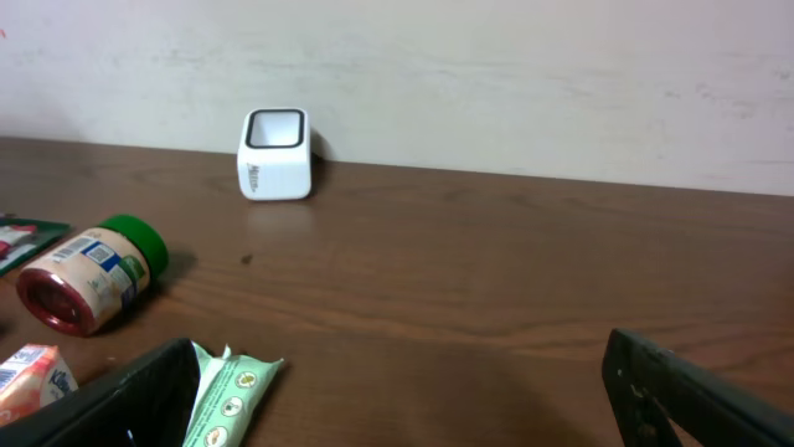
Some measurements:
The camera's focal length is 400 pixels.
> Sorting items by how far they are from the camera, closest first, does the white barcode scanner come after the green packet at (236, 376)?
yes
> If a pan meant to centre the white barcode scanner went the wrong way, which edge of the view would the white barcode scanner drift toward, right or left?
left
> Drag the white barcode scanner horizontally toward the nearest side edge of the frame. Which of its sides is at the front, left or right?
left
